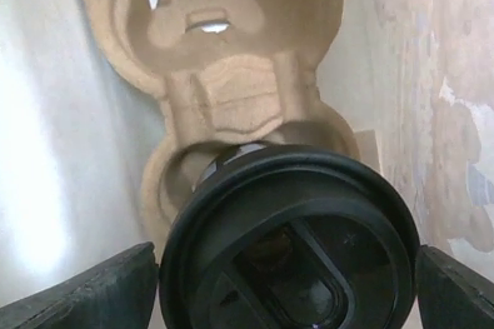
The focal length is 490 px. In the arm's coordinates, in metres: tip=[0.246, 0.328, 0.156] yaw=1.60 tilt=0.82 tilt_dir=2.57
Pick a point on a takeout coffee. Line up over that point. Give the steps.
Takeout coffee: pixel (292, 318)
Where the gripper would land: (283, 257)
Error right in the image ≈ 0.000 m
Error up in the image ≈ -0.018 m
Image right, in the arm's axes = (cos(yaw), sin(yaw)) = (cos(1.60), sin(1.60)) = (-0.029, 1.000)
Image up, in the arm's axes = (-sin(yaw), cos(yaw)) = (-1.000, -0.029)
Move = error right × image right + error up × image up = 0.000 × (-0.029, 1.000) + (-0.018) × (-1.000, -0.029) = (0.018, 0.001) m
New position = tip + move = (0.246, 0.328) + (0.018, 0.001) = (0.264, 0.329) m
Length of the move = √(0.018² + 0.001²) = 0.018 m
Lined up to begin with (within 0.02 m)? 0.018 < 0.02, so yes
